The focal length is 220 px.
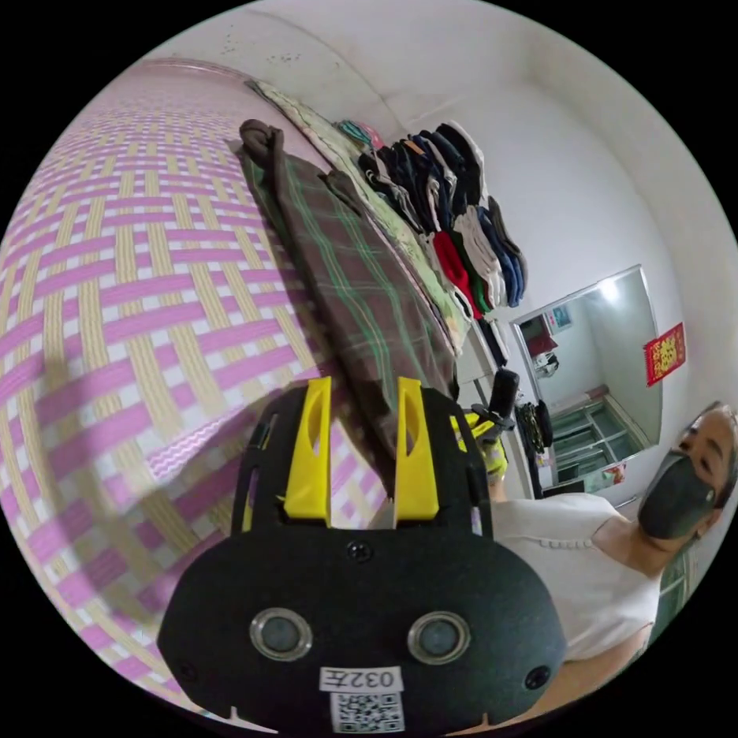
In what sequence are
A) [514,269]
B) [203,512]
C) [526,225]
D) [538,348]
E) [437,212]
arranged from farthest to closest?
[538,348] → [526,225] → [437,212] → [514,269] → [203,512]

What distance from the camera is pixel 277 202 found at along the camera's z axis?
219 millimetres

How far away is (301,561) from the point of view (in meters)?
0.041

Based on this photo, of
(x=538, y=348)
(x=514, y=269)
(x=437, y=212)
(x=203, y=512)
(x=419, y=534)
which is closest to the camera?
(x=419, y=534)

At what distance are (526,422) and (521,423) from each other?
40mm

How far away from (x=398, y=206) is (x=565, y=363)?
3834 millimetres

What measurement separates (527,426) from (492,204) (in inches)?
62.07

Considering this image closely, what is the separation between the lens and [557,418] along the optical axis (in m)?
2.956

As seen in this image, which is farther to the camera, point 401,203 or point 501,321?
point 501,321

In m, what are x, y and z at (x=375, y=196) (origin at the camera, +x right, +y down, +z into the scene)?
(0.020, -0.610, 0.648)

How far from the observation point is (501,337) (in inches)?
58.72

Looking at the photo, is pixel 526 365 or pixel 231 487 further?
pixel 526 365

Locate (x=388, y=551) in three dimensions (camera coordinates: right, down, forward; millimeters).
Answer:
(5, 45, 44)

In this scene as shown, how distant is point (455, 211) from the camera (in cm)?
82.3

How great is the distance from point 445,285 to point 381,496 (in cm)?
66.0

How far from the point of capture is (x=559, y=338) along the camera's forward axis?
2754 millimetres

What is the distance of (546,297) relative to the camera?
1.425 meters

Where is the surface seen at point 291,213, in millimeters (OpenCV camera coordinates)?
(-89, -178, 209)

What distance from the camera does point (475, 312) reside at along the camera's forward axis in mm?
854

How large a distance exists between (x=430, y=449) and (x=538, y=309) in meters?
2.053

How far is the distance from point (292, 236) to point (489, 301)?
79.1cm

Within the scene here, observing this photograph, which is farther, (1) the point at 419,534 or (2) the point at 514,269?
(2) the point at 514,269

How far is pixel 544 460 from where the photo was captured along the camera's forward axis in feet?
4.994
